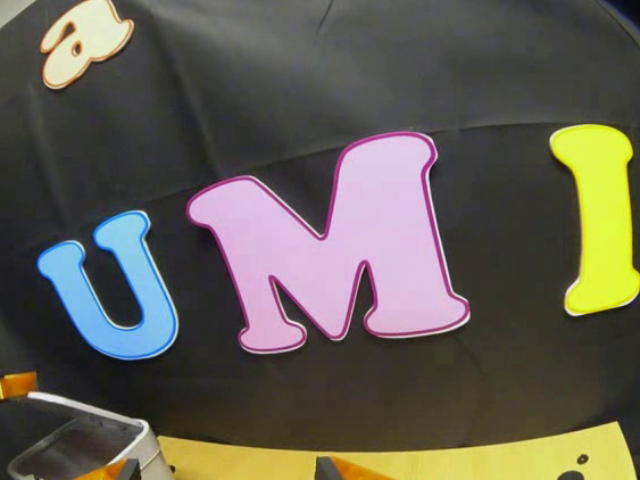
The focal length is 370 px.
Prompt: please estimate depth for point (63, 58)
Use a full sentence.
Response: Looking through the camera, point (63, 58) is about 532 mm away.

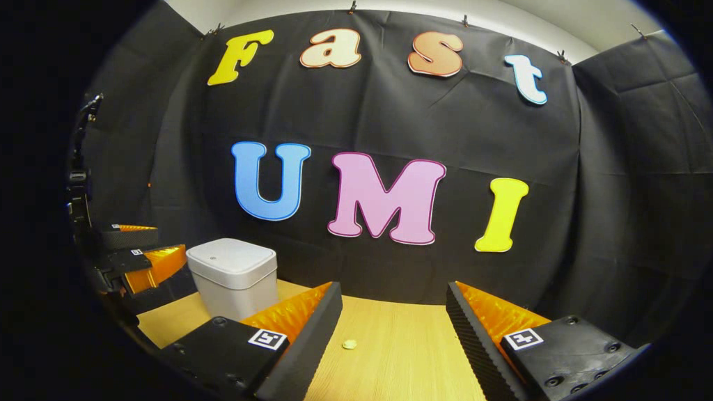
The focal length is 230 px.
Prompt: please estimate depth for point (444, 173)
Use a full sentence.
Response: Looking through the camera, point (444, 173) is about 729 mm away.

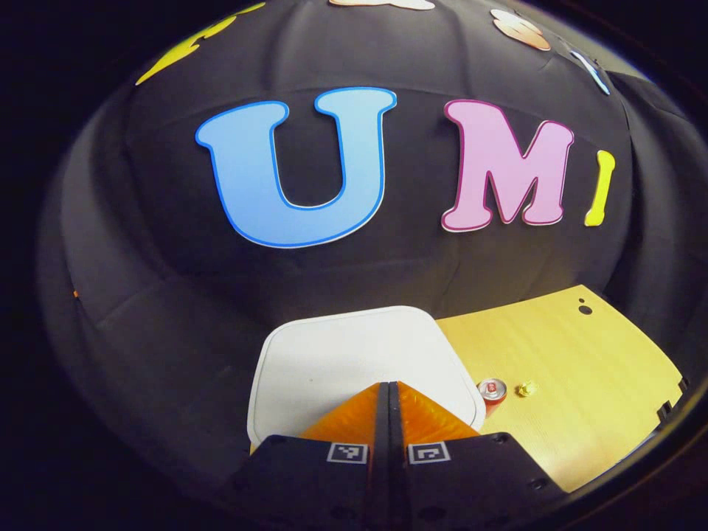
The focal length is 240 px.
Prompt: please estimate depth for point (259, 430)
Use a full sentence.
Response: Looking through the camera, point (259, 430) is about 147 mm away.

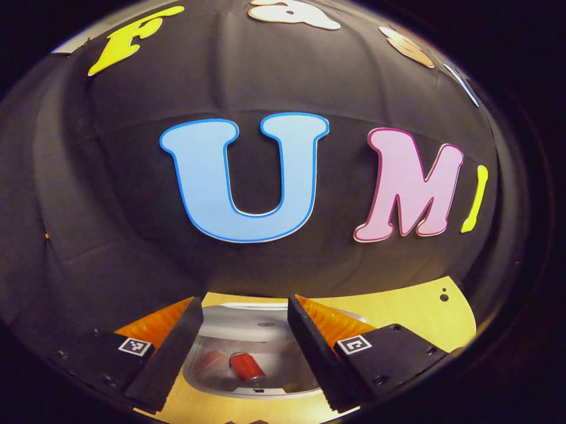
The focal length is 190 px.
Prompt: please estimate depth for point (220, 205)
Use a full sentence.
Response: Looking through the camera, point (220, 205) is about 386 mm away.

